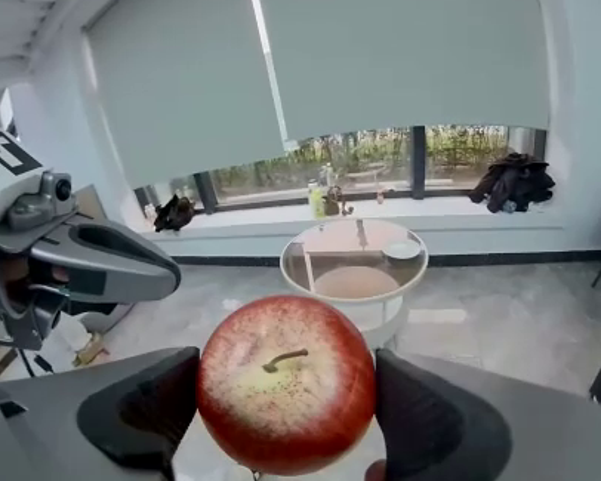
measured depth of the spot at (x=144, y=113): 5.3 feet
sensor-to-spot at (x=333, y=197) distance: 5.0 feet
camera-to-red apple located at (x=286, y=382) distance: 0.2 feet
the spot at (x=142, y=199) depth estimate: 7.4 feet
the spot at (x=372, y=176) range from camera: 5.6 feet
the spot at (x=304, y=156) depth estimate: 5.7 feet
